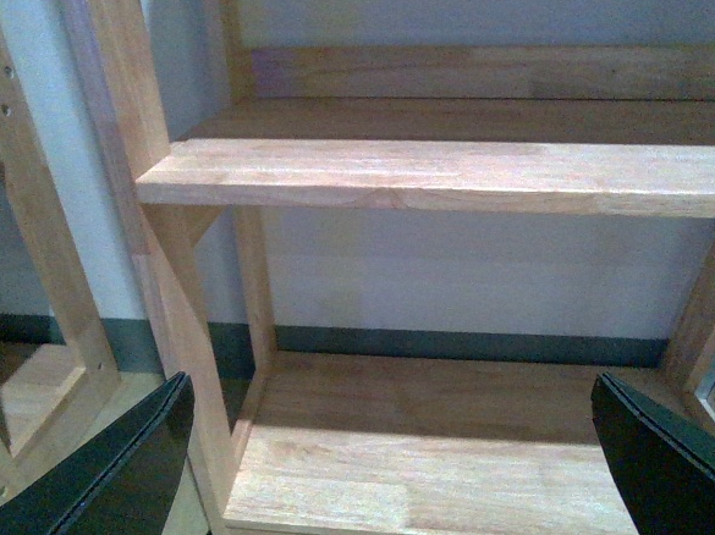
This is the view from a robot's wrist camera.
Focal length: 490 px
pixel of the bottom board ... (447, 462)
